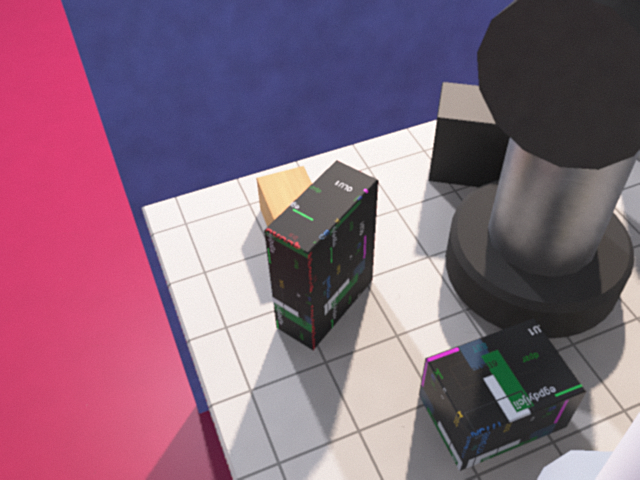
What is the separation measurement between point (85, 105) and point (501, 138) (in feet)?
5.669

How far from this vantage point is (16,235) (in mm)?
1653

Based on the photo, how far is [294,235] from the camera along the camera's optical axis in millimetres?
359

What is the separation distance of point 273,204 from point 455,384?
0.571 ft

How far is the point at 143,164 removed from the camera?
85.6 centimetres

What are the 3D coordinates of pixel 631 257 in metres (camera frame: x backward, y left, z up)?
(-0.422, -0.191, -0.011)

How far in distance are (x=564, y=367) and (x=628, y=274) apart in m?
0.090

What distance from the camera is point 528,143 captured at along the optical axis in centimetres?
33.5

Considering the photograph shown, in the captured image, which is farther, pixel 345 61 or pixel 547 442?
pixel 345 61

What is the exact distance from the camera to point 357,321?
17.15 inches

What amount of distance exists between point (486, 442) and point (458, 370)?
0.126 ft

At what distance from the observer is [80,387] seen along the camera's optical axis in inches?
54.42

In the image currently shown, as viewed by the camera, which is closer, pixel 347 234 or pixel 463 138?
pixel 347 234

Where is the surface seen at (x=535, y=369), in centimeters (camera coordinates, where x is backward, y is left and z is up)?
(-36.2, -11.3, -6.8)

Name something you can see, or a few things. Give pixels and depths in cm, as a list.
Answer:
- box (322,252): 36.5 cm

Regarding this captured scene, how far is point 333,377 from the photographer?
1.345ft

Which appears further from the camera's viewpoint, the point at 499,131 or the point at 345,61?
the point at 345,61

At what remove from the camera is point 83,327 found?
4.843 feet
